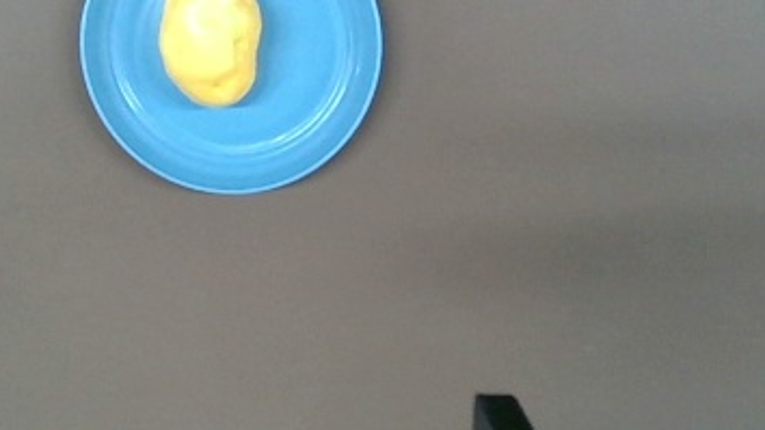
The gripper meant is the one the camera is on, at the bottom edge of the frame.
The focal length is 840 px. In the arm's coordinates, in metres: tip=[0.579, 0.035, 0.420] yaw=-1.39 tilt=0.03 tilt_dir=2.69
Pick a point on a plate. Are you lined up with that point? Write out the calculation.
Plate: at (307, 104)
Where the gripper would land: (280, 108)
Offset right in the picture: about 0.019 m
Offset up in the picture: about 0.002 m
Picture right, in the arm's axes = (cos(yaw), sin(yaw)) = (cos(-1.39), sin(-1.39)) = (0.180, -0.984)
Picture up, in the arm's axes = (-sin(yaw), cos(yaw)) = (0.984, 0.180)
Move = offset right * picture right + offset up * picture up = 0.019 * (0.180, -0.984) + 0.002 * (0.984, 0.180) = (0.005, -0.018) m
Target = tip + move = (0.579, 0.035) + (0.005, -0.018) = (0.584, 0.017) m
Length of the move = sqrt(0.005^2 + (-0.018)^2) = 0.019 m
Lined up (within 0.02 m)? 0.019 < 0.02, so yes
